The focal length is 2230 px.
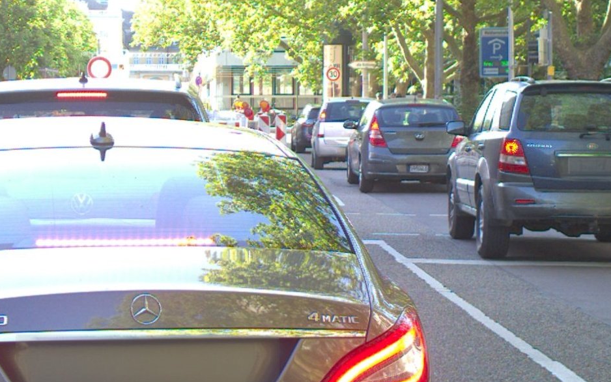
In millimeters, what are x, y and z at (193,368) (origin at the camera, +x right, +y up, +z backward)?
(-286, -451, -5716)

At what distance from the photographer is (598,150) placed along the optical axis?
20.6 meters

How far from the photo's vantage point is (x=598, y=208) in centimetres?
2048

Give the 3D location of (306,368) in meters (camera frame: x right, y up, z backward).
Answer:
(0.00, -0.45, -5.79)

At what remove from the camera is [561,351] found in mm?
13689

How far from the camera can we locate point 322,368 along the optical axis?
19.1 ft

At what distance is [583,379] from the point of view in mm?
12334

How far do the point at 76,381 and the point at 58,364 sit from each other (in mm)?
65

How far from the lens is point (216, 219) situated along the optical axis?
640cm

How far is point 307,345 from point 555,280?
13816mm

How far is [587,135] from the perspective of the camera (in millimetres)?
20570

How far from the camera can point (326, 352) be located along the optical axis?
588 centimetres

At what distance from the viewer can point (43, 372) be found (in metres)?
5.71

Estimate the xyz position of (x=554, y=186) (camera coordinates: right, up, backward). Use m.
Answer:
(2.27, 0.04, -20.59)
